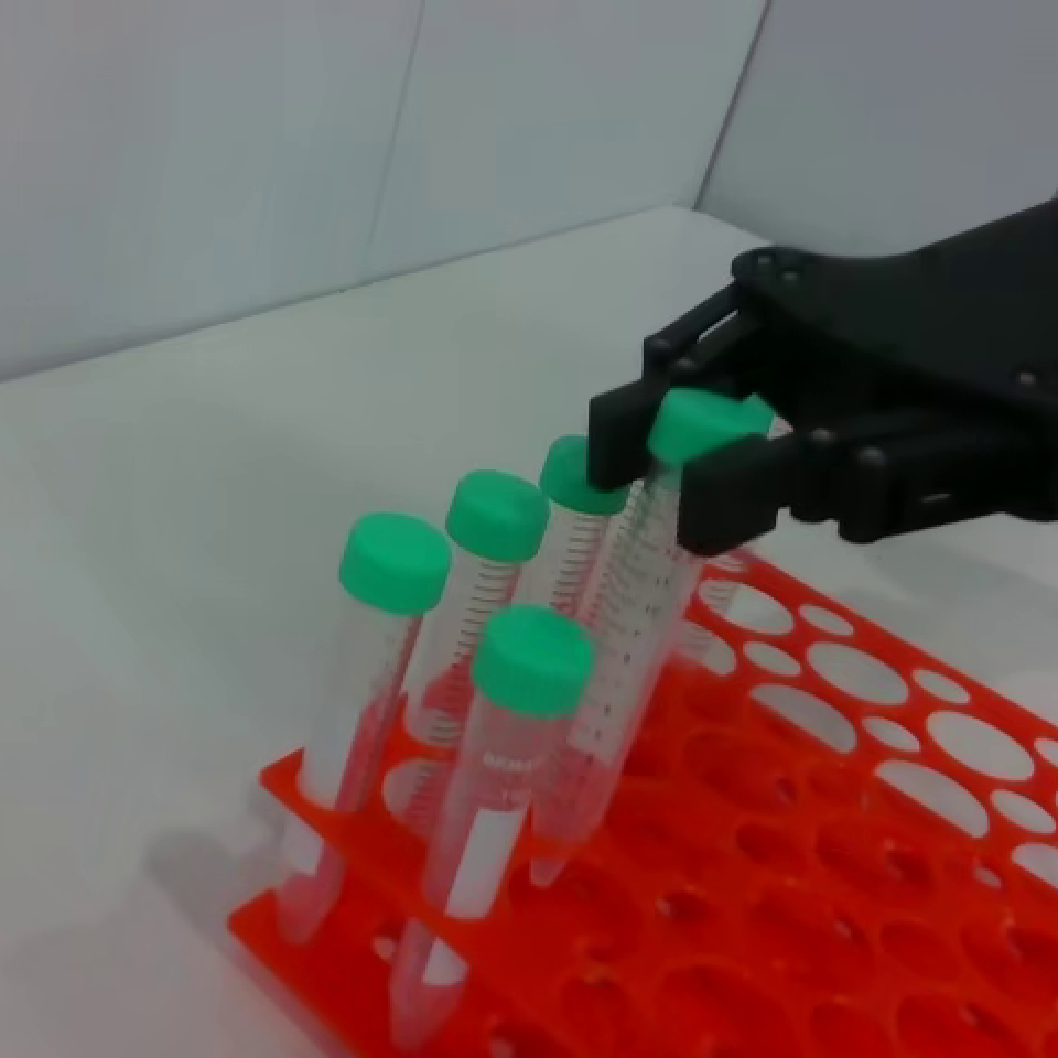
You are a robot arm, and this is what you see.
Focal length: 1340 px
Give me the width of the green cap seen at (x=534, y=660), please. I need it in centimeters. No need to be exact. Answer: 2 centimeters.
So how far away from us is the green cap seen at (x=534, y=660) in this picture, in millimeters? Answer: 233 millimeters.
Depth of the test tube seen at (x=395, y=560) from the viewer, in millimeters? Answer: 251 millimeters.
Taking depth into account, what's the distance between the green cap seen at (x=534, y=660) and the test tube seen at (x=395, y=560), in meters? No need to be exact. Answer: 0.03 meters.
